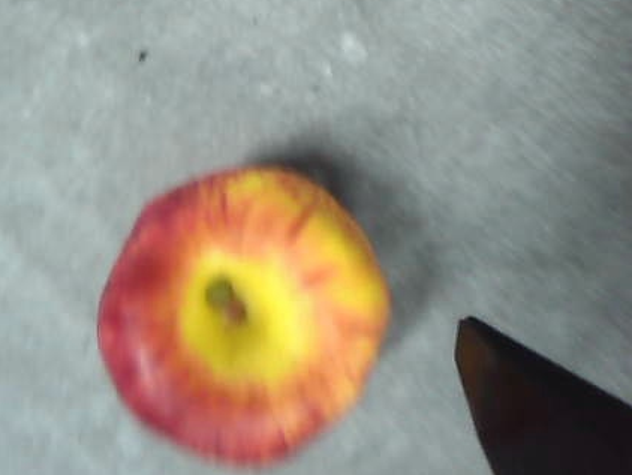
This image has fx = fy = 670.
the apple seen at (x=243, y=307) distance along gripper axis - 30 millimetres
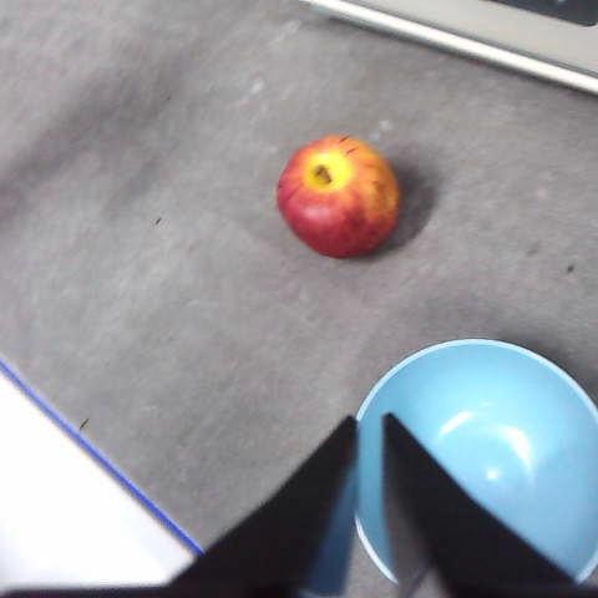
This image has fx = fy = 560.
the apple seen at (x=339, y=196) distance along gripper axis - 216 millimetres
